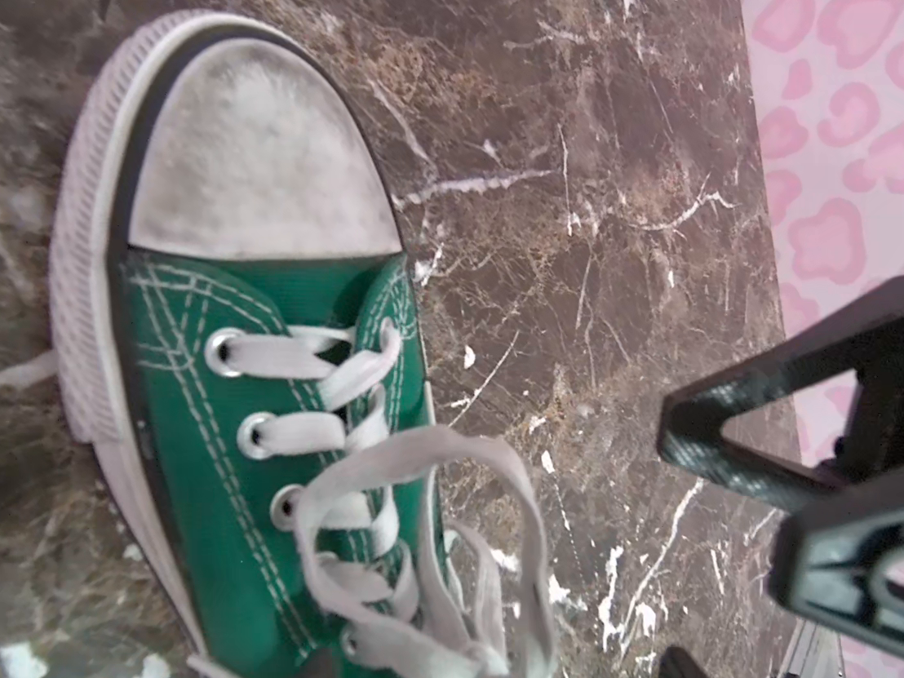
Does the width of the scuffed white toe cap at (262, 183) fall short of 21mm? Write 1 for yes and 0 for no.
0
Take the sneaker at (234, 302) as the reference point: in the frame, is the scuffed white toe cap at (262, 183) up or down from it?
up
Say right or left: which way should the sneaker at (234, 302) move to be centred horizontally in this photo?
right
